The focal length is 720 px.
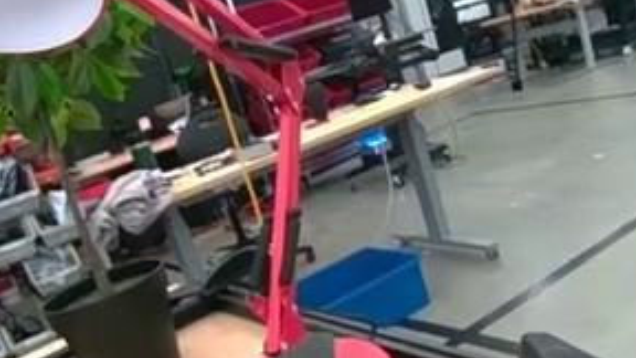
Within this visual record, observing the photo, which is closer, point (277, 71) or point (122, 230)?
point (277, 71)

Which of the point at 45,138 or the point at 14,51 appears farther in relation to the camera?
the point at 45,138

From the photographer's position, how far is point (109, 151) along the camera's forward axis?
3.583 meters

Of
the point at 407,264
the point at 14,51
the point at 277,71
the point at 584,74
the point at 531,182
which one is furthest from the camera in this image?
the point at 584,74

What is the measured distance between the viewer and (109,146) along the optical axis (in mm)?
3578

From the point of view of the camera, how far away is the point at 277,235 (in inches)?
20.59

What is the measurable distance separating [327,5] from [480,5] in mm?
2066

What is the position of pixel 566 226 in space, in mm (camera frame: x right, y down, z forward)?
(1044, 200, 2940)

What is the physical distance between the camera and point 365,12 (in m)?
3.754

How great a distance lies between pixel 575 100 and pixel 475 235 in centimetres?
232.5

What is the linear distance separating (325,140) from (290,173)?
2.022 m

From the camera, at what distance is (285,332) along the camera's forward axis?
49.0cm

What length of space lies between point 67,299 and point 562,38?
559.1cm

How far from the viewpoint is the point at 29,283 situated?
7.132ft

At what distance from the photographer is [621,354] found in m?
1.869

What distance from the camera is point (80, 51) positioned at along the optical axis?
23.03 inches

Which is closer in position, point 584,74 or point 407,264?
point 407,264

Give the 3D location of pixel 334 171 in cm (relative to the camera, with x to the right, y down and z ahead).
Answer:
(11.8, -4.4, 483.2)

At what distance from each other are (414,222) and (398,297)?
1.001m

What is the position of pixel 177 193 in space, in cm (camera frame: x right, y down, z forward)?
(-43.4, 4.9, 225.8)

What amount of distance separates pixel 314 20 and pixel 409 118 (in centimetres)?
102.7

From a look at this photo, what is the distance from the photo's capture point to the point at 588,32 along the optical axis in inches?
219.30

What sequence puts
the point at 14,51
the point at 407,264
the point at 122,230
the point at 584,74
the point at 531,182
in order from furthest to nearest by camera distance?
1. the point at 584,74
2. the point at 531,182
3. the point at 407,264
4. the point at 122,230
5. the point at 14,51
